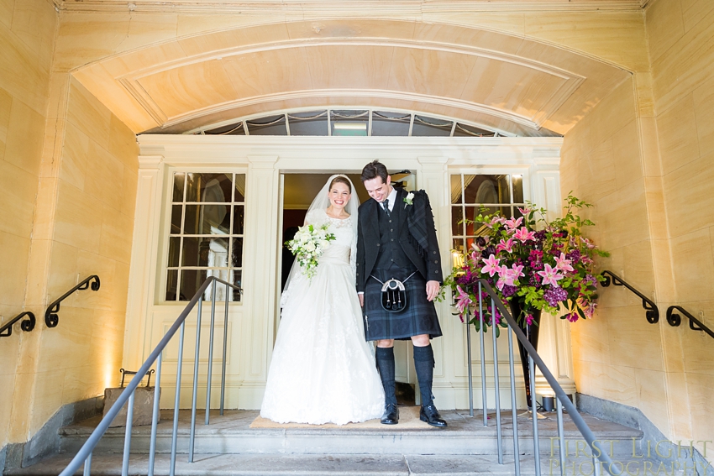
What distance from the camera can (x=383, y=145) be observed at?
4074mm

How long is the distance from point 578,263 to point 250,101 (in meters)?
2.73

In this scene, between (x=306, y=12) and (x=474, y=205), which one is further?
(x=474, y=205)

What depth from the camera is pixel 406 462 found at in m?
2.63

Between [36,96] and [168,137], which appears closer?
[36,96]

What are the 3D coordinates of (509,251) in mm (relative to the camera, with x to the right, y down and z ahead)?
(1007, 89, 3291)

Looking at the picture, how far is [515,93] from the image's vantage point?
12.3 ft

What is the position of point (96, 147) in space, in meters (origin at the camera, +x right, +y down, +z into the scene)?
(-1.80, -0.63, 3.45)

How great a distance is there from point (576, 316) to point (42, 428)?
10.9 ft

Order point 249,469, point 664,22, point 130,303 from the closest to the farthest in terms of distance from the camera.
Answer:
1. point 249,469
2. point 664,22
3. point 130,303

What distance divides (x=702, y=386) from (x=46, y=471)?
349 centimetres

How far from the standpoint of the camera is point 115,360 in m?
3.69

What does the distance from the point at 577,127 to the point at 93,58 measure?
346 cm

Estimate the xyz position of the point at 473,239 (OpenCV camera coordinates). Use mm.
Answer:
(949, 14, 4062)

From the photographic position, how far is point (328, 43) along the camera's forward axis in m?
3.38

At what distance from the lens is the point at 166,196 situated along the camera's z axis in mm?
4098

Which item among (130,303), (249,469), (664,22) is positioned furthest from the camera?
(130,303)

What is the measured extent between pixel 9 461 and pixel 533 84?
4.02m

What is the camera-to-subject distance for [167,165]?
4125mm

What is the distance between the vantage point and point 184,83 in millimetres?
3629

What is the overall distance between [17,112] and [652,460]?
4076 mm

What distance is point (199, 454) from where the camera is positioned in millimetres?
2799
